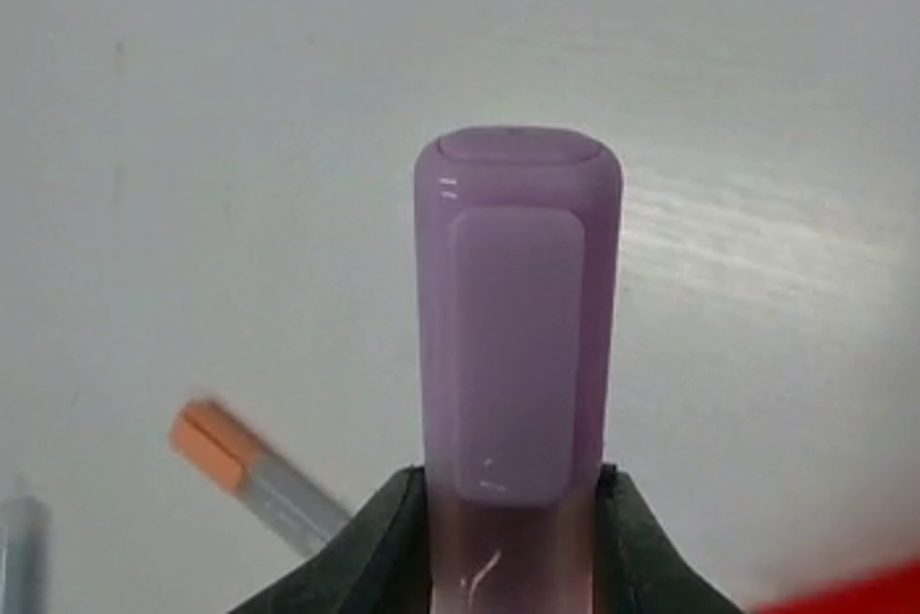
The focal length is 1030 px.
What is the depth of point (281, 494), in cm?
41.9
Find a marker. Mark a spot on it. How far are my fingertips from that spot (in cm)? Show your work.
Where the fingertips would meet: at (512, 494), depth: about 14.9 cm
Marker: at (515, 205), depth: about 11.3 cm
Forward = object depth - fingertip depth = 11.3 - 14.9 = -3.6 cm
Right of the fingertips: about 0.2 cm
Down from the fingertips: about -3.6 cm
Distance = sqrt(forward^2 + right^2 + down^2) = sqrt((-3.6)^2 + 0.2^2 + (-3.6)^2) = 5.1 cm
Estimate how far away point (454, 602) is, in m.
0.140
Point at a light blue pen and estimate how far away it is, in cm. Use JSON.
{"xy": [19, 520], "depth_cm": 50.4}
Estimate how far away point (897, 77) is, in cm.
31.3
